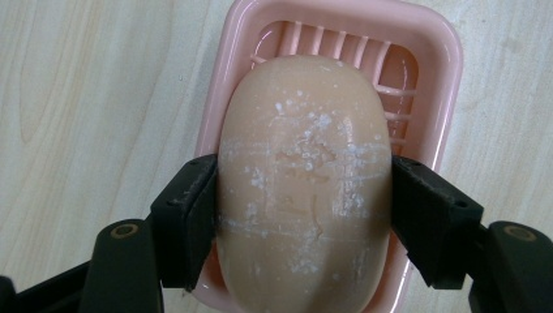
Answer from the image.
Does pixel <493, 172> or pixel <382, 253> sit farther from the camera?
Pixel <493, 172> is farther.
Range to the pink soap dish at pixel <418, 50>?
Looks like 10.1 cm.
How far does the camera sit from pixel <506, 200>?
Its depth is about 12.9 cm.
